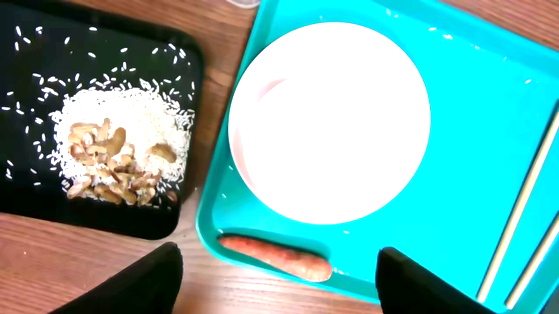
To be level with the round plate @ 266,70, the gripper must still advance 19 cm.
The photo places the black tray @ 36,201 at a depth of 28 cm.
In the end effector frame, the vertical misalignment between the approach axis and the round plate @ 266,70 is 3 cm up.
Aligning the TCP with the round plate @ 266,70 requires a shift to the left.
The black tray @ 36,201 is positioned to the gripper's left.
